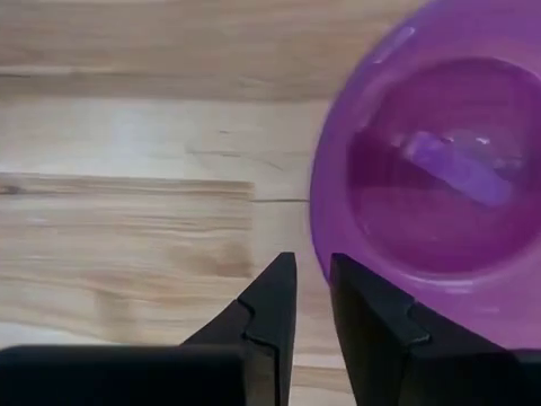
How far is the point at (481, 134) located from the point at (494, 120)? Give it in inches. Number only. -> 0.3
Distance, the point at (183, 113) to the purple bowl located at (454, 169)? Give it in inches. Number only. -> 4.5
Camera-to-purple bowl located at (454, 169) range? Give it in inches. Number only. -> 5.8
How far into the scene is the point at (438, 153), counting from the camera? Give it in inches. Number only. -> 5.8
